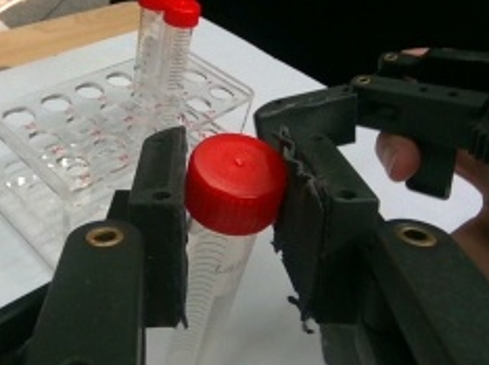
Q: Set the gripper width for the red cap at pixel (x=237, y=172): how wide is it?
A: 1.8 cm
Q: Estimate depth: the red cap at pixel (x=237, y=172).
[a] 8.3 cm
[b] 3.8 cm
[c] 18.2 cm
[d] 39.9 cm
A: a
